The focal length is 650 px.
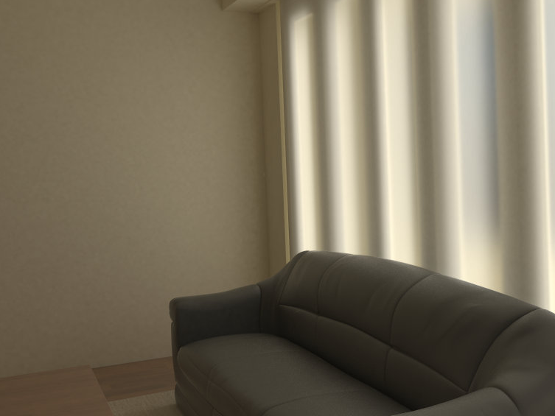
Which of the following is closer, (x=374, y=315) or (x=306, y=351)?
(x=374, y=315)

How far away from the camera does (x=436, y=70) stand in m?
3.06

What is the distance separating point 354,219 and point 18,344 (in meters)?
2.48

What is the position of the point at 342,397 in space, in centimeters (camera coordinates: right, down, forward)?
(26, 76, 265)

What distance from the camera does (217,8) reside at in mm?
4939

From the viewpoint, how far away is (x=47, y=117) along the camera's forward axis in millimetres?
4498

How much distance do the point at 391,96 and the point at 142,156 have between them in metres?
2.09

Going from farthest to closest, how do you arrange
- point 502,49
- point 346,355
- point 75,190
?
point 75,190, point 346,355, point 502,49

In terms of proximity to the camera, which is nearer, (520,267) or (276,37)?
(520,267)

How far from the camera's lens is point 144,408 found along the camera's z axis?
3.89m

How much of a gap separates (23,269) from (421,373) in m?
3.00

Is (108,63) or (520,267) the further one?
(108,63)

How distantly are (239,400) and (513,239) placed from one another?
1.31 m

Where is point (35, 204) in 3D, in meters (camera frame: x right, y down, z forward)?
(-1.68, -0.03, 4.50)

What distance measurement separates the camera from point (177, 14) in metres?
4.82

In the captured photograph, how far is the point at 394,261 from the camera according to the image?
3.12 metres

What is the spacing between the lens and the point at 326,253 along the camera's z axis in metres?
3.67

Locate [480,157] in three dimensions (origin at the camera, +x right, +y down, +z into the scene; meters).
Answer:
(0.87, -0.22, 2.83)

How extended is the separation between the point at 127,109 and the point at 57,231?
100cm

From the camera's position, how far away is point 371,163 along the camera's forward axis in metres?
3.65

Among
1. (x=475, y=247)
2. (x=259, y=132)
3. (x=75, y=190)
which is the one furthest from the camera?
(x=259, y=132)

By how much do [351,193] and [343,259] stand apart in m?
0.58

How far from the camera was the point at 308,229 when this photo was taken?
14.6ft
